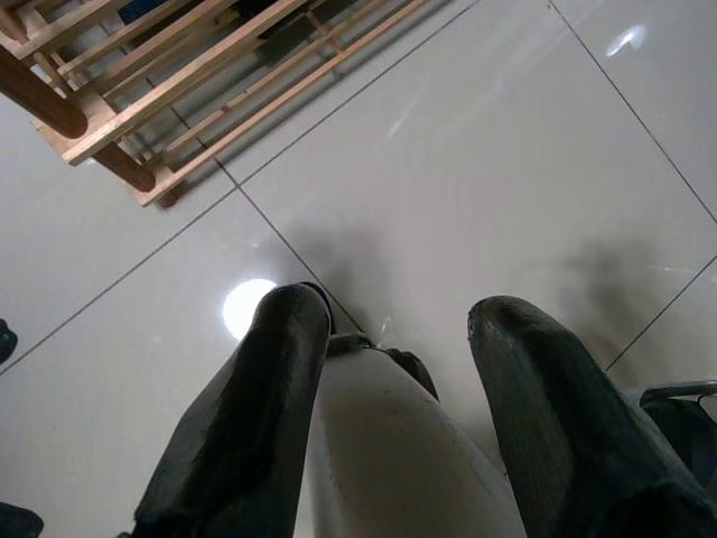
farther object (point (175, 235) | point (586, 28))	point (586, 28)
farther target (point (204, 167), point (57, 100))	point (204, 167)
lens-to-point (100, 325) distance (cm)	60.5
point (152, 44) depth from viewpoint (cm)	47.6
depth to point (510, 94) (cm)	68.7
